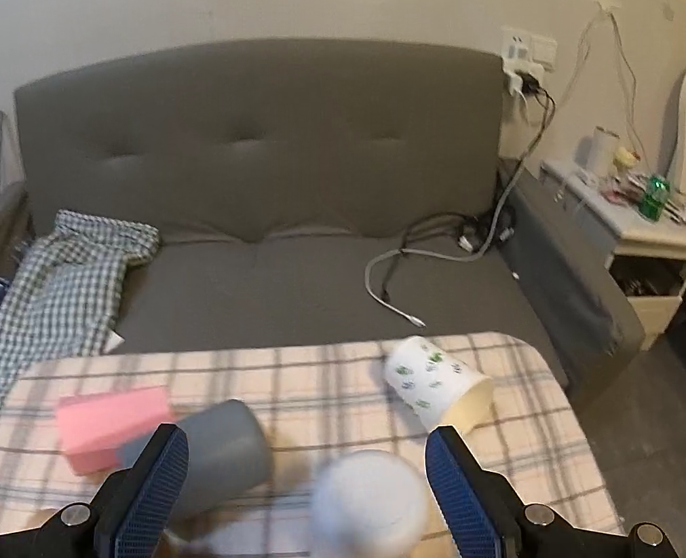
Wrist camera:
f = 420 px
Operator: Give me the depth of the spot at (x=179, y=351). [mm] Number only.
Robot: 667
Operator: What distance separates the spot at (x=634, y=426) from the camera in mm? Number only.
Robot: 902
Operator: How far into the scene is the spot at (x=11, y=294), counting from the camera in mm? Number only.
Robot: 634
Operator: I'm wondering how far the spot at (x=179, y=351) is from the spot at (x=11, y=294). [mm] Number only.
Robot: 386
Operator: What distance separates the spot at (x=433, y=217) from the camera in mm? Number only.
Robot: 969
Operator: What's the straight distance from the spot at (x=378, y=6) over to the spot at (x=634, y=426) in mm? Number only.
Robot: 1244
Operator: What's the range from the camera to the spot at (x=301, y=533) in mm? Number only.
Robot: 264
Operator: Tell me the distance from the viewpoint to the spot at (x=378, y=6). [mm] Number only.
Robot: 807
